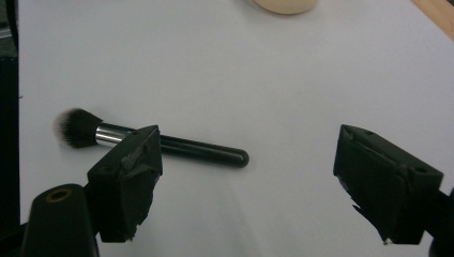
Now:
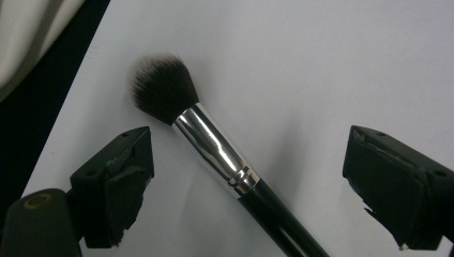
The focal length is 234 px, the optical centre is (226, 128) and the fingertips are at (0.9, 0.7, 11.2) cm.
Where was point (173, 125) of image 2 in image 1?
[98, 141]
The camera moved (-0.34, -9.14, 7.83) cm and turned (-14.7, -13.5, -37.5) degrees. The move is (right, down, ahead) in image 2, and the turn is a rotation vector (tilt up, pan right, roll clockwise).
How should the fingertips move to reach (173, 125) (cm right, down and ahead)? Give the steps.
In image 1: (98, 141)
Lens distortion: small
Corrected for the turn = (98, 141) rotated by (14.7, 13.5, 37.5) degrees = (190, 24)
Shift in y = 24 - 125 = -101 px
Pixels from centre = 24 - 128 = -104 px
Depth = (focal length × move down - pixels from centre × move ahead) / shift = (234 × (-9.14) - (-104) × 7.83) / (-101) = (-2138.76 - (-814.32)) / (-101) = -1324.44 / (-101) = 13.1 cm
Right of the camera = (x - centre x) × depth / focal length = (173 - 226) × 13.1 / 234 = -3.0 cm
Down from the camera = (y - centre y) × depth / focal length = (125 - 128) × 13.1 / 234 = -0.2 cm
From the fingertips = (right, down, depth) - fingertips = (-3.0, -0.2, 13.1) - (0.9, 0.7, 11.2) = (-3.9, -0.9, 1.9) cm
Between the fingers? no
